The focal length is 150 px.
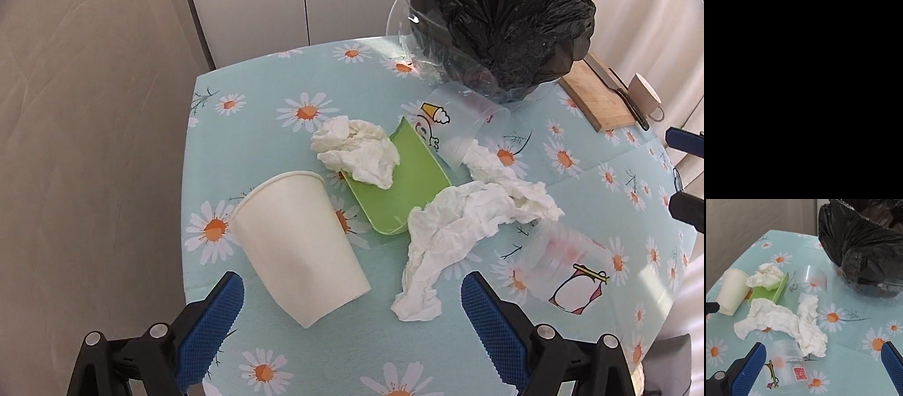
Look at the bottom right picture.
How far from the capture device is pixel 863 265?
21.1cm

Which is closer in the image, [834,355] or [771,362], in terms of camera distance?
[771,362]

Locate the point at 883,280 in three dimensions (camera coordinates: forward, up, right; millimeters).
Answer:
(200, 26, 114)

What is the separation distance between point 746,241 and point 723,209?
0.229 m

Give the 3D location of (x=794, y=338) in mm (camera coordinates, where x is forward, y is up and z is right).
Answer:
(277, -76, -19)

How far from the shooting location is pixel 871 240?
18.0 cm

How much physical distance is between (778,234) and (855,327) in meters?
0.404

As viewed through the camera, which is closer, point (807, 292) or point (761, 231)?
point (807, 292)

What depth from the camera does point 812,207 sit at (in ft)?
3.962

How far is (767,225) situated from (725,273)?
0.592 meters

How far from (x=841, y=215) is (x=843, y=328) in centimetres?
19.9

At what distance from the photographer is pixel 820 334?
252 millimetres

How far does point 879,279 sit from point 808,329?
0.139 meters

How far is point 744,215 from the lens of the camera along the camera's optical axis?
2.031 ft

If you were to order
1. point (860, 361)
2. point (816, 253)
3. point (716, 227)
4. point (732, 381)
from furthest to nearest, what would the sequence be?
1. point (716, 227)
2. point (816, 253)
3. point (860, 361)
4. point (732, 381)

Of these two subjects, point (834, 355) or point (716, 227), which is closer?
point (834, 355)

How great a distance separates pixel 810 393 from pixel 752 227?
2.508ft

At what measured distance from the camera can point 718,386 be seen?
0.061m

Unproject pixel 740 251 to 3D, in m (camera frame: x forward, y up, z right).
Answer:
(0.695, 0.226, -0.323)

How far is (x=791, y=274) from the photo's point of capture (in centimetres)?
37.7

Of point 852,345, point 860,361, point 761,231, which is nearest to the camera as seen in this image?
point 860,361

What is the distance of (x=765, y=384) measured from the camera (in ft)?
0.752

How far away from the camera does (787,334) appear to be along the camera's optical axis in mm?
284
